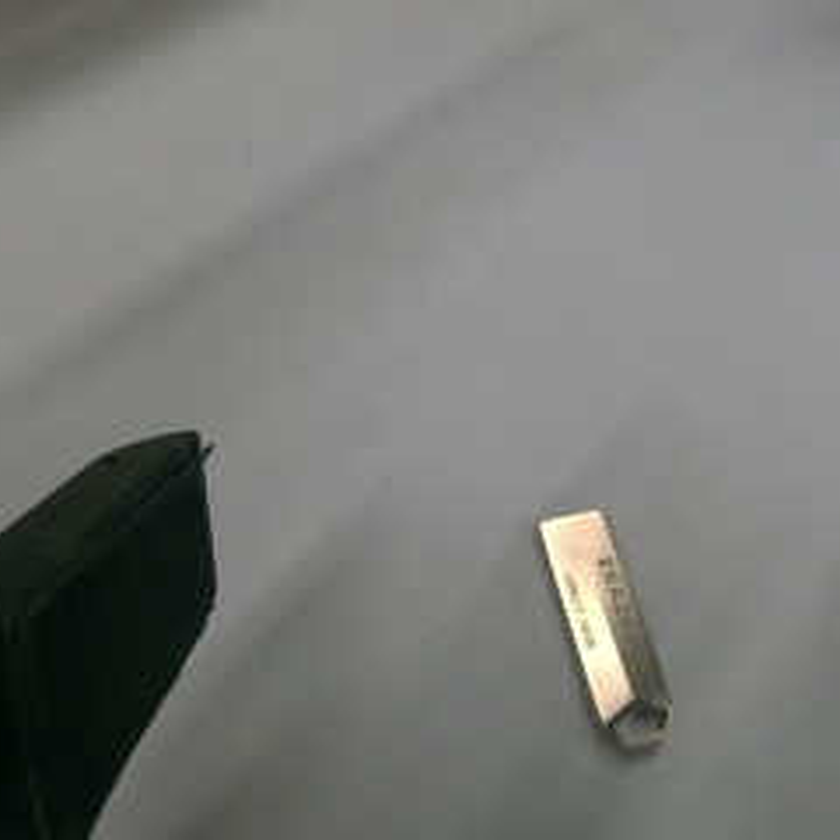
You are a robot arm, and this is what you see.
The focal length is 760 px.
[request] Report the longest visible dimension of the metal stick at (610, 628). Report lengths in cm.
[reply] About 3.8 cm.
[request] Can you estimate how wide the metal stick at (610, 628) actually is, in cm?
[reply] Something like 1.2 cm.
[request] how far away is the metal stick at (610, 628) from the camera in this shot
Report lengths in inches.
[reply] Depth: 4.9 in.
